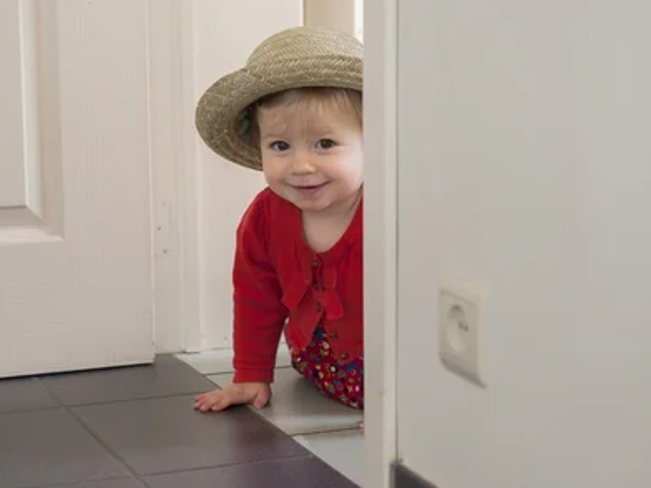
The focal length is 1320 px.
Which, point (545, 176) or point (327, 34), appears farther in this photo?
point (327, 34)

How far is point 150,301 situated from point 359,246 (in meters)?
0.41

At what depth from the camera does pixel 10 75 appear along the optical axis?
187cm

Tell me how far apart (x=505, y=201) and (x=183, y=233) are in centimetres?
109

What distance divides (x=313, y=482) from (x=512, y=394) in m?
0.45

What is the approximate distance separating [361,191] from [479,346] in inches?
27.7

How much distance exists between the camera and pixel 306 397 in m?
1.83

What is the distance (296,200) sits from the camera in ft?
5.69

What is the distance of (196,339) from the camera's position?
2100 millimetres

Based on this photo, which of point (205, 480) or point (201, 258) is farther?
point (201, 258)

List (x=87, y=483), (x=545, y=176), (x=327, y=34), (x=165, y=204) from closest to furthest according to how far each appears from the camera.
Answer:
(x=545, y=176) → (x=87, y=483) → (x=327, y=34) → (x=165, y=204)

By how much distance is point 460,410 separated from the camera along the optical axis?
3.76 feet

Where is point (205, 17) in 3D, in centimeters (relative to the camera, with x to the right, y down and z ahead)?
(-19, -35, 203)

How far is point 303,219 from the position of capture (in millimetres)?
1799

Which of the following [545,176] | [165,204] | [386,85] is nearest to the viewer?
[545,176]

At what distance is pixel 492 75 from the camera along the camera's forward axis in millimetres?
1052

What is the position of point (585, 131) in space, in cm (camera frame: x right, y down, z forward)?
(18, -8, 93)

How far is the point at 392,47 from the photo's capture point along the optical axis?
1.22 m

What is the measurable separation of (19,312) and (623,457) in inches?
46.8

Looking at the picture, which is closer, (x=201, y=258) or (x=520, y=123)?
(x=520, y=123)

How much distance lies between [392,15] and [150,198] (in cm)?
85

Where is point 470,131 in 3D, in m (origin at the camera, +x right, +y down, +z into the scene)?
(0.12, -0.09, 1.09)

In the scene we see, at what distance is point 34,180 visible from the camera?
1.90 m
